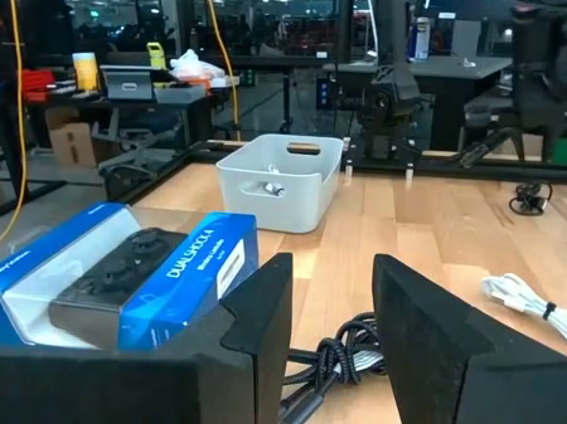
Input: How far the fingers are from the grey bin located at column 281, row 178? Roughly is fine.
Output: 391mm
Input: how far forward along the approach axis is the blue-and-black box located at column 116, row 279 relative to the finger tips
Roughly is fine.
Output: 194mm
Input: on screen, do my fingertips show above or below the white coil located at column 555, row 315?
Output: above
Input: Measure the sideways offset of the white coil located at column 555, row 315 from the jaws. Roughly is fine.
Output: right by 220mm
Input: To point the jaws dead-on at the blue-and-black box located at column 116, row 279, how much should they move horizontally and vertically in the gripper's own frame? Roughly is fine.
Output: left by 158mm, down by 119mm
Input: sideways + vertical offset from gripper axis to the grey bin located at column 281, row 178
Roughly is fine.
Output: left by 29mm, down by 87mm
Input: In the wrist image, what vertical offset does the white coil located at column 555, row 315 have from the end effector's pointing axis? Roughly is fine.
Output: down by 163mm
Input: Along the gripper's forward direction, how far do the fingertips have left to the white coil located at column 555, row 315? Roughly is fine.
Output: 208mm
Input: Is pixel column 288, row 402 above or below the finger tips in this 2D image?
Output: below
